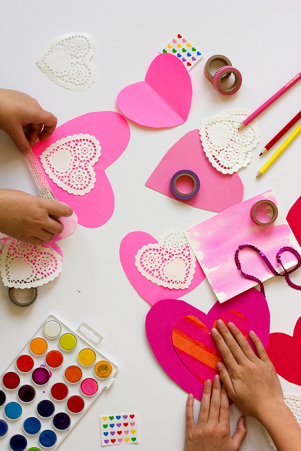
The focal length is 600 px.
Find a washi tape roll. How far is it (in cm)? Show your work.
Position in the image: (184, 194)
Edges: (179, 198), (190, 170)
Apparent size = √((190 - 179)² + (198 - 170)²) = 30 px
True size ≈ 4.7 cm
Distance = focal length · true size / apparent size = 600 · 4.7 / 30 = 94.0 cm
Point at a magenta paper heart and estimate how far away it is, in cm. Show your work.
Position in the image: (181, 309)
Edges: (152, 350), (266, 303)
Apparent size = √((266 - 152)² + (350 - 303)²) = 123 px
True size ≈ 19.2 cm
Distance = focal length · true size / apparent size = 600 · 19.2 / 123 = 93.7 cm
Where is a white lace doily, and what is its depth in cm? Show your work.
Position in the image: (229, 140)
Edges: (226, 173), (231, 109)
Apparent size = √((231 - 226)² + (173 - 109)²) = 64 px
True size ≈ 10.2 cm
Distance = focal length · true size / apparent size = 600 · 10.2 / 64 = 95.6 cm
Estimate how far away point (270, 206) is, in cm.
96.7
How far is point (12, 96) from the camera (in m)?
0.910
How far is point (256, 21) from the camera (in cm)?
98.4
